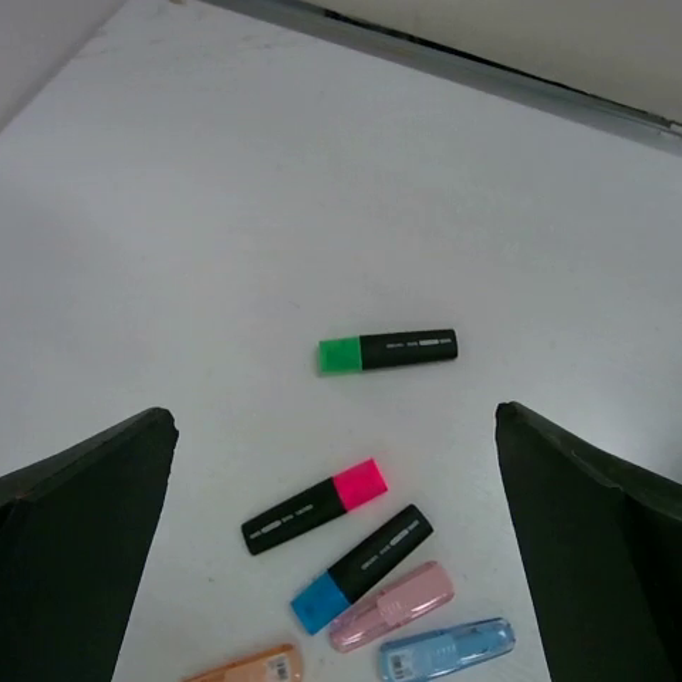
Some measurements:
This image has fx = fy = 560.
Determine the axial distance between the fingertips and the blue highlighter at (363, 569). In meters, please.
0.041 meters ahead.
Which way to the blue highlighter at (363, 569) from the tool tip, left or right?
right
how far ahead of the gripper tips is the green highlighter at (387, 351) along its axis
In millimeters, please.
Around 183 millimeters forward.
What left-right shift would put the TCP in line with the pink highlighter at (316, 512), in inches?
Maybe 0.8 inches to the left.
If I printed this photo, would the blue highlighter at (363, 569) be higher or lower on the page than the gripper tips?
In the photo, the blue highlighter at (363, 569) appears lower than the gripper tips.
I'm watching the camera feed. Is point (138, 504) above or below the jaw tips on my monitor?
Point (138, 504) appears below the jaw tips in the photo.
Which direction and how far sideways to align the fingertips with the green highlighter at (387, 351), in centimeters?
Estimate: 3.1 centimeters to the right.
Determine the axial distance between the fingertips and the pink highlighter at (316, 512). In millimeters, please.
Roughly 77 millimeters.
